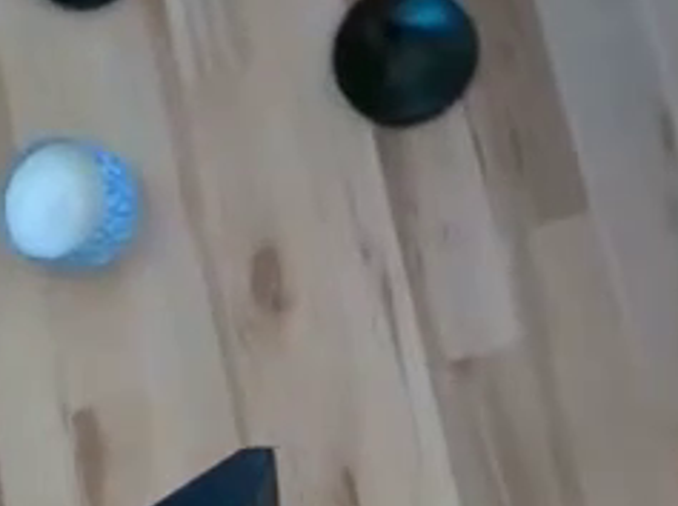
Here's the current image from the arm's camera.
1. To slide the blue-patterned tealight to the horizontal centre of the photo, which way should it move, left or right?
right
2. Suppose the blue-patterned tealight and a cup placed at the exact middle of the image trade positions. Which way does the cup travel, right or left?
left
